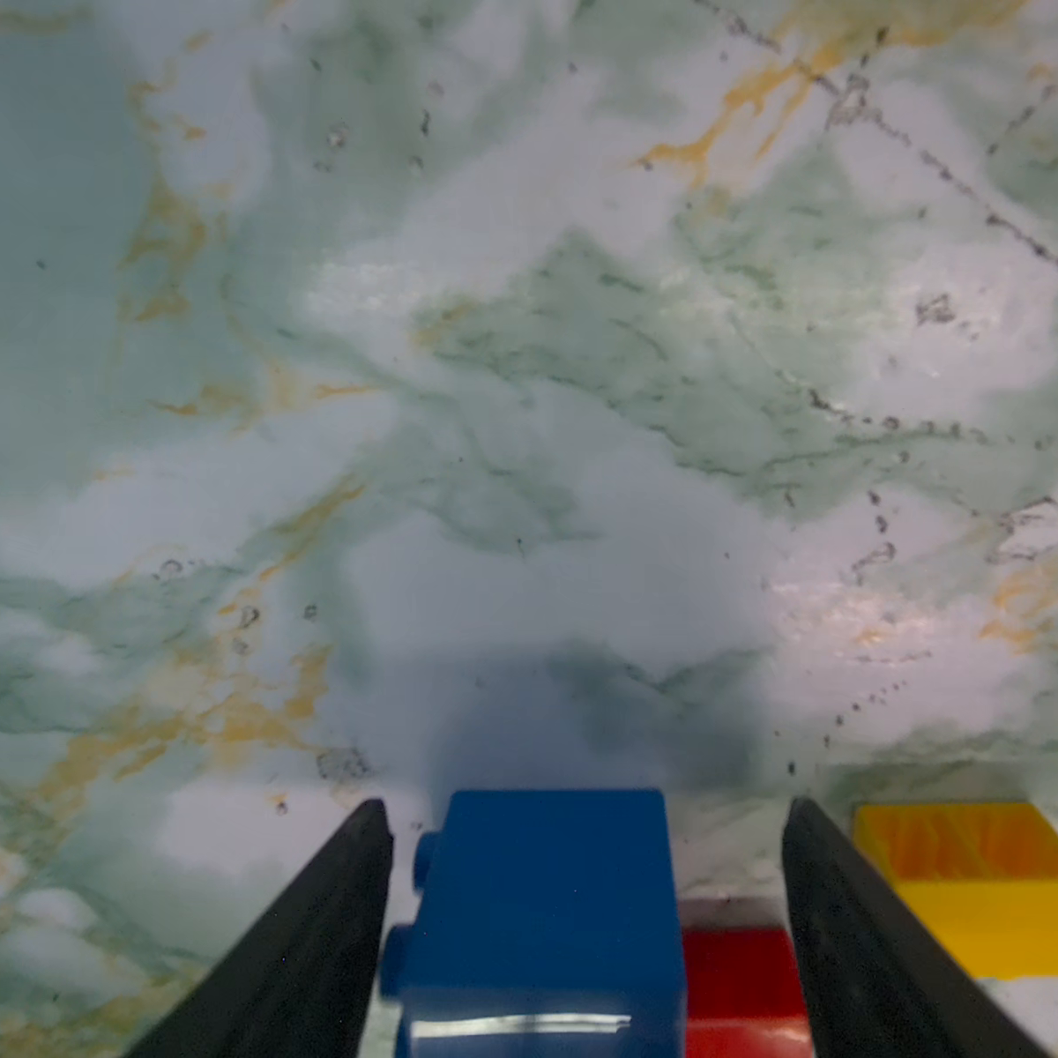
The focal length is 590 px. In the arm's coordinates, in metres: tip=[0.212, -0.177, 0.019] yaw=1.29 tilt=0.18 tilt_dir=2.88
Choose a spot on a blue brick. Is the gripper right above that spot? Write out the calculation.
Blue brick: pixel (551, 917)
Going straight down, the gripper lands at: (574, 815)
Offset right in the picture ≈ -0.004 m
Offset up in the picture ≈ -0.005 m
Picture right, in the arm's axes = (cos(yaw), sin(yaw)) = (cos(1.29), sin(1.29)) = (0.277, 0.961)
Picture up, in the arm's axes = (-sin(yaw), cos(yaw)) = (-0.961, 0.277)
Move = offset right · picture right + offset up · picture up = -0.004 · (0.277, 0.961) + (-0.005) · (-0.961, 0.277) = (0.004, -0.005) m
New position = tip + move = (0.212, -0.177) + (0.004, -0.005) = (0.216, -0.182) m
Length of the move = √(0.004² + (-0.005)²) = 0.006 m
Lined up (within 0.02 m)? 0.006 < 0.02, so yes
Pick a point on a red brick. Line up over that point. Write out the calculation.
Red brick: pixel (733, 979)
Going straight down, the gripper lands at: (574, 815)
Offset right in the picture ≈ 0.029 m
Offset up in the picture ≈ -0.035 m
Picture right, in the arm's axes = (cos(yaw), sin(yaw)) = (cos(1.29), sin(1.29)) = (0.277, 0.961)
Picture up, in the arm's axes = (-sin(yaw), cos(yaw)) = (-0.961, 0.277)
Move = offset right · picture right + offset up · picture up = 0.029 · (0.277, 0.961) + (-0.035) · (-0.961, 0.277) = (0.042, 0.018) m
New position = tip + move = (0.212, -0.177) + (0.042, 0.018) = (0.254, -0.159) m
Length of the move = √(0.042² + 0.018²) = 0.046 m
Lined up before moving (within 0.02 m)? 0.046 ≥ 0.02, so no
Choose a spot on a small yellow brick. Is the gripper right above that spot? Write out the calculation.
Small yellow brick: pixel (983, 889)
Going straight down, the gripper lands at: (574, 815)
Offset right in the picture ≈ 0.065 m
Offset up in the picture ≈ -0.007 m
Picture right, in the arm's axes = (cos(yaw), sin(yaw)) = (cos(1.29), sin(1.29)) = (0.277, 0.961)
Picture up, in the arm's axes = (-sin(yaw), cos(yaw)) = (-0.961, 0.277)
Move = offset right · picture right + offset up · picture up = 0.065 · (0.277, 0.961) + (-0.007) · (-0.961, 0.277) = (0.025, 0.061) m
New position = tip + move = (0.212, -0.177) + (0.025, 0.061) = (0.237, -0.116) m
Length of the move = √(0.025² + 0.061²) = 0.066 m
Lined up (within 0.02 m)? 0.066 ≥ 0.02, so no
